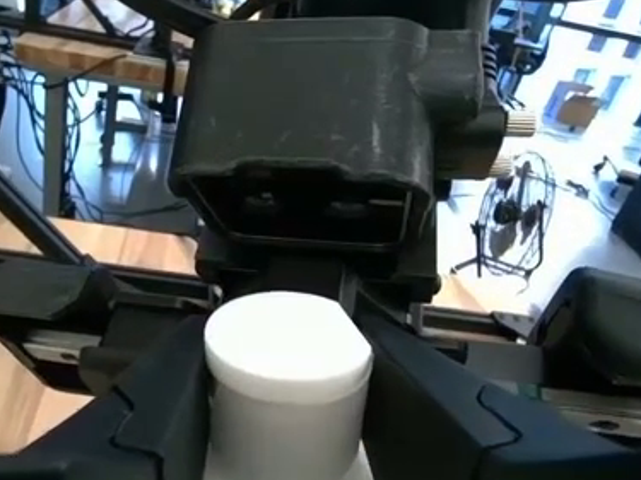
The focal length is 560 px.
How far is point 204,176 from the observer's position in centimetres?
10.2

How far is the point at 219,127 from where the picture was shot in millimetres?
102

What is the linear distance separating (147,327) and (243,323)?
6.0 cm

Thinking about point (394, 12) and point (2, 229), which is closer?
point (394, 12)

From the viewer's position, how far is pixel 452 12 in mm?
147

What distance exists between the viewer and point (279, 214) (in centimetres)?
11.9

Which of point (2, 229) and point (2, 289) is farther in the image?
point (2, 229)

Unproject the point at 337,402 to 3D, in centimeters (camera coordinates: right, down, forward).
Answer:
(0.2, 2.3, 8.0)

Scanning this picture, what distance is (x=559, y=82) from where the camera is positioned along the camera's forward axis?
4.736 m

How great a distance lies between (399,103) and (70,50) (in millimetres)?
1473

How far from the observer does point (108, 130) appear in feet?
8.650

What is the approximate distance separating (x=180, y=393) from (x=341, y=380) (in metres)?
0.023

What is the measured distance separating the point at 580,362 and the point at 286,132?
88mm

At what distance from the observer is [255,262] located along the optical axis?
0.135 metres

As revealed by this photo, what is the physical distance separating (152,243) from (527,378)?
1.975 ft

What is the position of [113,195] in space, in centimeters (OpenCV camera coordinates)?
(-87.7, -19.0, 225.9)

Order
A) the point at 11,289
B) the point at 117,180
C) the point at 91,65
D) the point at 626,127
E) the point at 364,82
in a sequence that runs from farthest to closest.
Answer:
1. the point at 626,127
2. the point at 117,180
3. the point at 91,65
4. the point at 11,289
5. the point at 364,82

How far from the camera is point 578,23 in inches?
176.94

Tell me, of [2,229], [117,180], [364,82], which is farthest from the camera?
[117,180]

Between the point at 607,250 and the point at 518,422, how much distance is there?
11.347 ft

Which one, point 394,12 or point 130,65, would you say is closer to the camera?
point 394,12

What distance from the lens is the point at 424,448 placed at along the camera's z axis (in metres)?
0.076

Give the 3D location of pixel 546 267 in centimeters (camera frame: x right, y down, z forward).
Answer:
(106.5, 13.2, 284.0)
